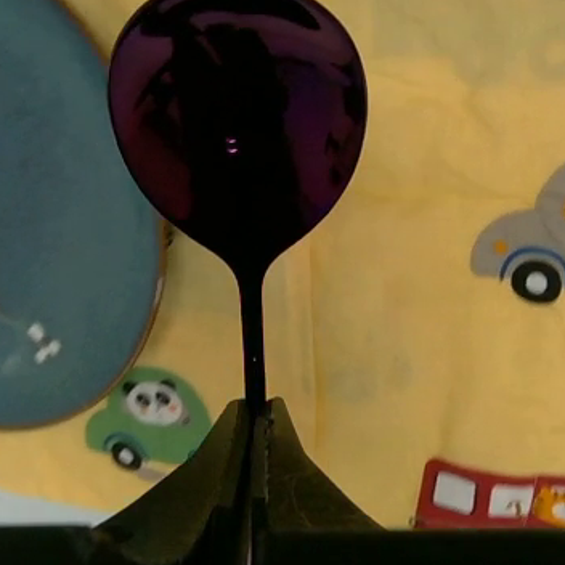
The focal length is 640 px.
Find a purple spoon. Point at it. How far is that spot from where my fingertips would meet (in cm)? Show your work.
Where the fingertips would meet: pixel (258, 409), depth ≈ 14.9 cm
Purple spoon: pixel (239, 85), depth ≈ 11.5 cm
Forward = object depth − fingertip depth = 11.5 − 14.9 = -3.4 cm
Right of the fingertips ≈ -0.2 cm
Down from the fingertips ≈ -6.3 cm
Distance = √(forward² + right² + down²) = √((-3.4)² + (-0.2)² + (-6.3)²) = 7.2 cm
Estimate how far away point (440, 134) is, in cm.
22.6
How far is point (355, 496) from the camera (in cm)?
29.6
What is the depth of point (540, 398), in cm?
25.3
